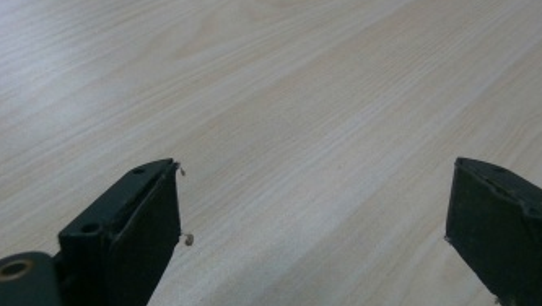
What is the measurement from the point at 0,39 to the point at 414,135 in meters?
0.24

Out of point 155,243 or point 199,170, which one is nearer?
point 155,243

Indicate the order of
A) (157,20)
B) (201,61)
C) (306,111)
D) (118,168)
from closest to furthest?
(118,168)
(306,111)
(201,61)
(157,20)

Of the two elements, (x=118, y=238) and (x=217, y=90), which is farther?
(x=217, y=90)

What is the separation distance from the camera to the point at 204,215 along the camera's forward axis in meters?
0.14

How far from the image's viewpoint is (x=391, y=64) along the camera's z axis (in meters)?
0.20

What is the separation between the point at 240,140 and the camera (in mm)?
169

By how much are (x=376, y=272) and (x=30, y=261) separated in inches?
4.37

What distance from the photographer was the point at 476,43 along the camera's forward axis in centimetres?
21.9

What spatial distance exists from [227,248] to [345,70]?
0.398ft

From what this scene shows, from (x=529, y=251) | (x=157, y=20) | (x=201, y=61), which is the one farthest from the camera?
(x=157, y=20)

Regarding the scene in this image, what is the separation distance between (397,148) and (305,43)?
9.0 centimetres

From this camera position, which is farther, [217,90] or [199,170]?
[217,90]

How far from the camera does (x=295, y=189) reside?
0.15 metres

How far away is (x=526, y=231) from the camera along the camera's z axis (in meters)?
0.07

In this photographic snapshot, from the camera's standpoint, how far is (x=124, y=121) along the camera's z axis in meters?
0.17

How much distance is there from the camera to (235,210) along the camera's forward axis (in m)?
0.15

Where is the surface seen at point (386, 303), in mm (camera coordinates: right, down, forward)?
(42, 55, 126)

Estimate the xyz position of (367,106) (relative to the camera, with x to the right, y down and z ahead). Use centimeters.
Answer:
(5.1, -2.5, 18.5)

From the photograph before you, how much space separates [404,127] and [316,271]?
0.09m

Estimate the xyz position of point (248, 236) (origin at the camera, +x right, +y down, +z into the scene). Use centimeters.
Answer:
(-0.9, 3.3, 14.0)

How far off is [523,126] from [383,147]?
8.0 centimetres

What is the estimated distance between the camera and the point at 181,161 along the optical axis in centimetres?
16.1
